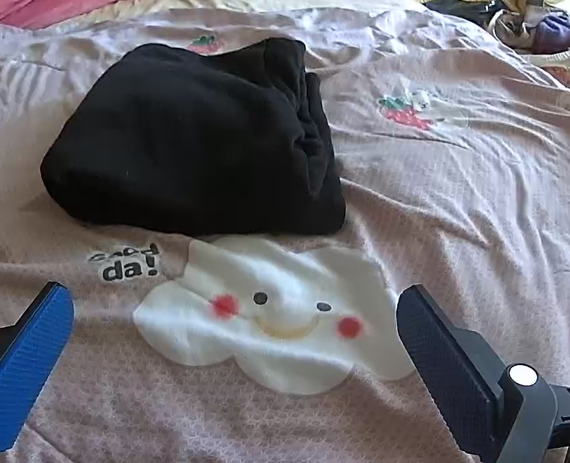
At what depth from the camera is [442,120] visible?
0.368 m

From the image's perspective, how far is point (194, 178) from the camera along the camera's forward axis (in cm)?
23.8

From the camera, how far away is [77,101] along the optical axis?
390mm

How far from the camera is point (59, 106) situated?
38.5 cm

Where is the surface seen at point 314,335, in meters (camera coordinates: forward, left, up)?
(0.200, -0.016, -0.053)

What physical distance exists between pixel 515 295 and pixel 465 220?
63 millimetres

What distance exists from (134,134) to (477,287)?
0.763 ft

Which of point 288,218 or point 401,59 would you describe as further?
point 401,59

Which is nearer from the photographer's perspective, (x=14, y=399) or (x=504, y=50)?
(x=14, y=399)

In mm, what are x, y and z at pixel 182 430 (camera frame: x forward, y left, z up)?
(166, 44, -94)

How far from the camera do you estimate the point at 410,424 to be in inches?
6.61

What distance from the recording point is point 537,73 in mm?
469

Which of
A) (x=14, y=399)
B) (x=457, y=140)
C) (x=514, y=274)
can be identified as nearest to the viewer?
(x=14, y=399)

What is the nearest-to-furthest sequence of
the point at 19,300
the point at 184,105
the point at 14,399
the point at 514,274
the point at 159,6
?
the point at 14,399
the point at 19,300
the point at 514,274
the point at 184,105
the point at 159,6

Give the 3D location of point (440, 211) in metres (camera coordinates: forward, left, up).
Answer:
(0.255, -0.104, 0.011)

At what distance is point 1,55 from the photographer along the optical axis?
0.506 metres

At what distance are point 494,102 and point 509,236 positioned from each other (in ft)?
0.752

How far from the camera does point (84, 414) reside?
165 millimetres

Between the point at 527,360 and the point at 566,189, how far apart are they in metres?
0.196

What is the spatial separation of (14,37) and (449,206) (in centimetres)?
81.4

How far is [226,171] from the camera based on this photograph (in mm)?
237

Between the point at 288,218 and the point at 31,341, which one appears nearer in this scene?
the point at 31,341

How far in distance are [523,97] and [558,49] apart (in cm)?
110.3
